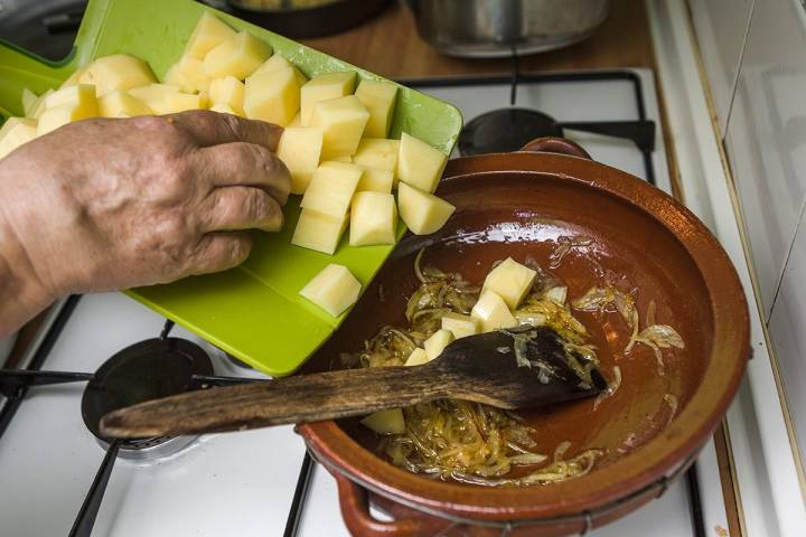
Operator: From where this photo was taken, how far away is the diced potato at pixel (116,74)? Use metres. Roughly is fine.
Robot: 0.78 m
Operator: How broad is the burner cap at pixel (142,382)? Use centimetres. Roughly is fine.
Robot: 7 cm
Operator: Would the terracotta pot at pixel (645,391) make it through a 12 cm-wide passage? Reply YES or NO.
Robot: NO
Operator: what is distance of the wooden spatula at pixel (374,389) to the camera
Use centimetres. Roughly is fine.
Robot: 63 cm
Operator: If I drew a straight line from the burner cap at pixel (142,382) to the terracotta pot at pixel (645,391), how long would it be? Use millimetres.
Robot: 307 mm
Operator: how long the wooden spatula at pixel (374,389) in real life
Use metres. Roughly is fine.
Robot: 0.26 m
